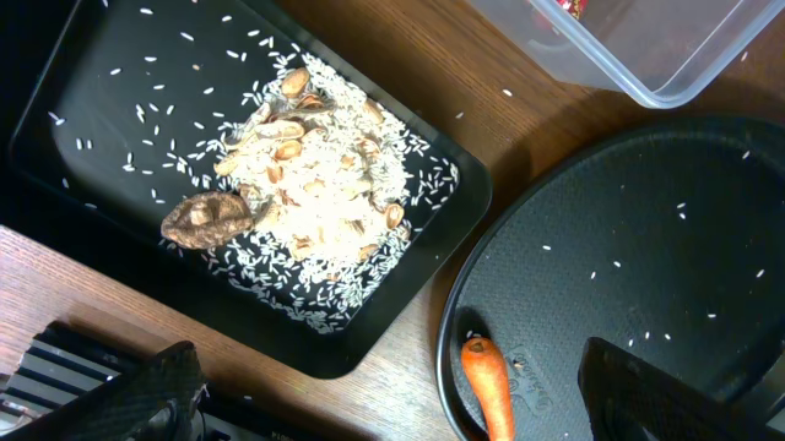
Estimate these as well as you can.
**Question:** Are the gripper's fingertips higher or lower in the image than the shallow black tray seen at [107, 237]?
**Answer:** The gripper's fingertips are lower in the image.

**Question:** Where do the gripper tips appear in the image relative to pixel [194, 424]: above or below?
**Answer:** In the image, the gripper tips are above pixel [194, 424].

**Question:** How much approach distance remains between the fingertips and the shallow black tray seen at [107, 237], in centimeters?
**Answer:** 15.4 centimeters forward.

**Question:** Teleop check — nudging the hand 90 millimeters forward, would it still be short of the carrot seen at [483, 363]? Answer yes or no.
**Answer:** Yes

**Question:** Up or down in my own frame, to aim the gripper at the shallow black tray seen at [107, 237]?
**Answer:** Move the gripper down.

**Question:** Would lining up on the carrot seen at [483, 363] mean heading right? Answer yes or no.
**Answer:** Yes

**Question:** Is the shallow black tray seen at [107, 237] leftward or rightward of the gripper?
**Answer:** Left, that's it.

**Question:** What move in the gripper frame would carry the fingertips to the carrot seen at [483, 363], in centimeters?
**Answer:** Move 7.2 centimeters right, 16.8 centimeters down and 16.3 centimeters forward.

